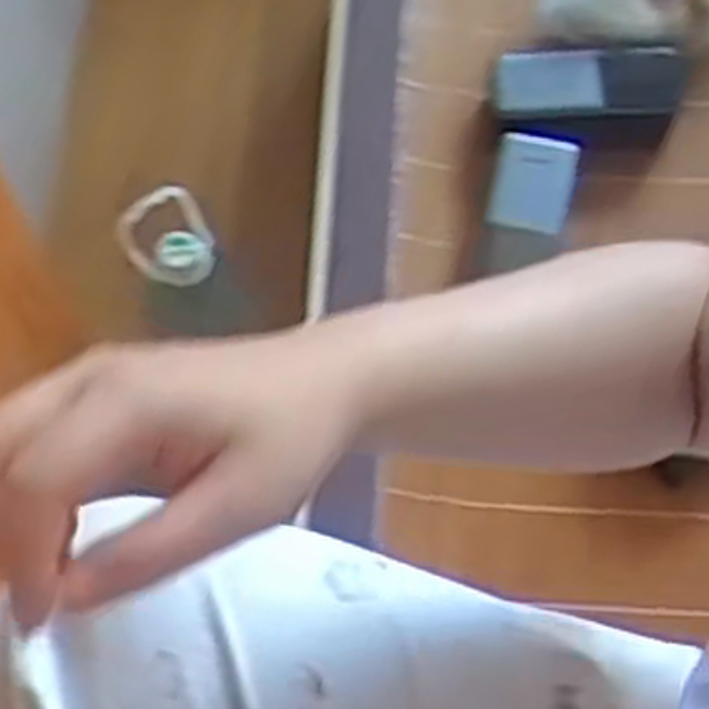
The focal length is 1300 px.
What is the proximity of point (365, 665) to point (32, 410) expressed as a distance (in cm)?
27.1

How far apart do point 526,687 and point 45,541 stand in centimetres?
31.1

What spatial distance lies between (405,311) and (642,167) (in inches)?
17.75

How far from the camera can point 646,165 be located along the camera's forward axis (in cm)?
88.3

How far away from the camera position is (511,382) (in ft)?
1.579

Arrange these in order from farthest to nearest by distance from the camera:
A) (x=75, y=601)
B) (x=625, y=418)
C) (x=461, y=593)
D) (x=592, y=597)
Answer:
(x=592, y=597) > (x=461, y=593) > (x=625, y=418) > (x=75, y=601)

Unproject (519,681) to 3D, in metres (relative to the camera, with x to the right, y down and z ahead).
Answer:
(0.077, 0.153, 0.613)

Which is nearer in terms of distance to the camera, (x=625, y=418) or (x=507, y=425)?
(x=507, y=425)

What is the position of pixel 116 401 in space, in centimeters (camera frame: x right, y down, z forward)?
(-7.0, 1.4, 38.0)

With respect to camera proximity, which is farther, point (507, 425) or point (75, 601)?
point (507, 425)

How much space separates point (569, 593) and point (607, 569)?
2.9cm

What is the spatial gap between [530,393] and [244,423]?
0.135 metres

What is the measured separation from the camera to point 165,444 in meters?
0.385

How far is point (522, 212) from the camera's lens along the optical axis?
85.1 cm

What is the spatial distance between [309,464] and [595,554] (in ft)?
1.440

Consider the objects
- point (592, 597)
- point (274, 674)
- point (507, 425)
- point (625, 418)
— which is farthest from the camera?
point (592, 597)

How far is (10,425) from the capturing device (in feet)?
1.251

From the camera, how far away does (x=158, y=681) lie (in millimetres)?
572

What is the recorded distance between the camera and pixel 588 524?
0.806 meters

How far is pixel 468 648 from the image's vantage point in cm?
61.9

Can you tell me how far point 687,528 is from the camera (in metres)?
0.818

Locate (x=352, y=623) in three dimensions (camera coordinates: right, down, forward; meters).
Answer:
(-0.001, 0.125, 0.608)
